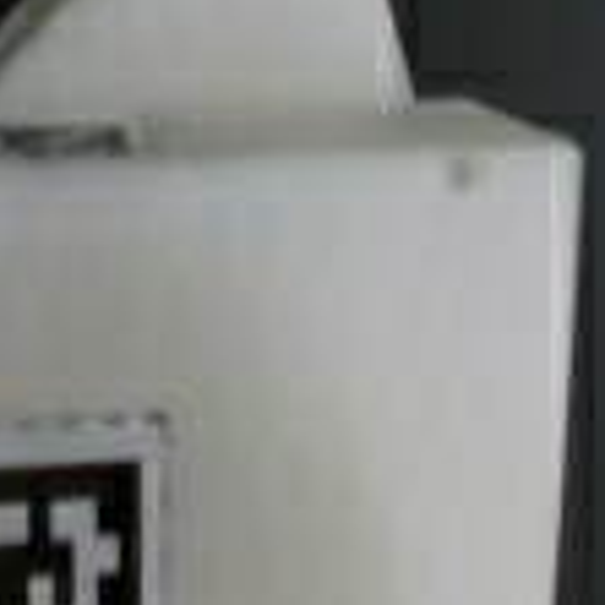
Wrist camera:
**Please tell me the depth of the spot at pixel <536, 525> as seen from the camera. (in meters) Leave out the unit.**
0.105

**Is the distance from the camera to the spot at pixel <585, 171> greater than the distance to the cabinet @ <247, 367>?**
Yes.

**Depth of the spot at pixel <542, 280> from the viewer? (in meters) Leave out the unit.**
0.100

